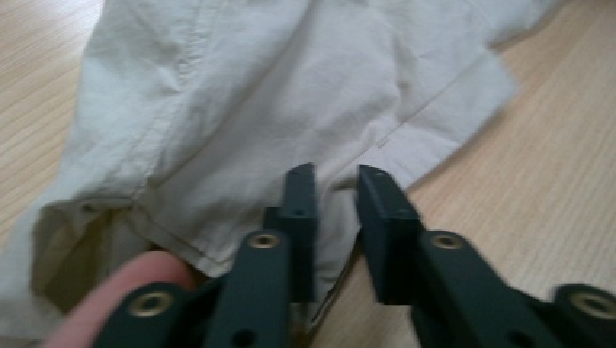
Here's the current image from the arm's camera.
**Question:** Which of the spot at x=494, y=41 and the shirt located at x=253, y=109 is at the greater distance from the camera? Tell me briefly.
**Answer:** My answer is the spot at x=494, y=41.

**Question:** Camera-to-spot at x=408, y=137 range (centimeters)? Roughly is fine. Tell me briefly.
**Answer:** It's 11 cm away.

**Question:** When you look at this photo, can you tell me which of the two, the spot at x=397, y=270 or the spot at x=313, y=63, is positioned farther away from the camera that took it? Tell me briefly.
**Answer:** The spot at x=313, y=63 is further.

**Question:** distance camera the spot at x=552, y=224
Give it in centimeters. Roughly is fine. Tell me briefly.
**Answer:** Around 11 cm.

